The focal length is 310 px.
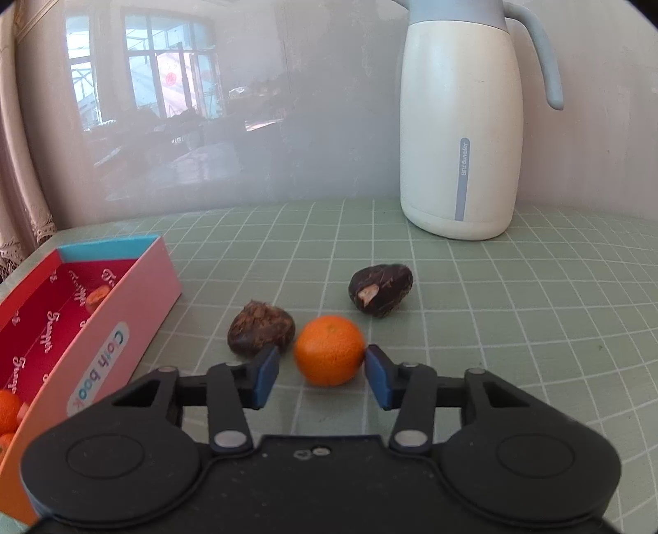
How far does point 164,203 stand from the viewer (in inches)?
17.26

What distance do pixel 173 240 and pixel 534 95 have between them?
18.71 inches

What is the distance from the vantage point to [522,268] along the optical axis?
0.729ft

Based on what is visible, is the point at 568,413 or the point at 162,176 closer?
the point at 568,413

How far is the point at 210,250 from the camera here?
11.69 inches

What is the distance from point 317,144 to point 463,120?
0.20 metres

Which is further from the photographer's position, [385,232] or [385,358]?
[385,232]

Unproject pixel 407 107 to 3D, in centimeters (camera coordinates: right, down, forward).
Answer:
(7.6, -15.5, 23.5)

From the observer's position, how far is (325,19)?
0.26 metres

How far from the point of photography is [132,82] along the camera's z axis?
0.32 meters

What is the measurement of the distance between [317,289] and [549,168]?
13.65 inches

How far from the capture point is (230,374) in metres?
0.09

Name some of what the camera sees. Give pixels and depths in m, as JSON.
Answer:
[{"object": "tangerine", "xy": [330, 350], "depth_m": 0.136}, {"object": "white jug", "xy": [461, 123], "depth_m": 0.206}, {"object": "shallow cardboard box", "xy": [136, 304], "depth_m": 0.180}, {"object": "rough brown fruit", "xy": [261, 332], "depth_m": 0.170}, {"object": "green gridded tabletop", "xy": [494, 329], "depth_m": 0.177}]

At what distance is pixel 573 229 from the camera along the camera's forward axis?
26.5cm

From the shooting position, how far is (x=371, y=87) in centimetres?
30.3

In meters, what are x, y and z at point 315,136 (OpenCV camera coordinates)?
(-0.009, -0.178, 0.350)

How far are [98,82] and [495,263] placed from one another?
610mm
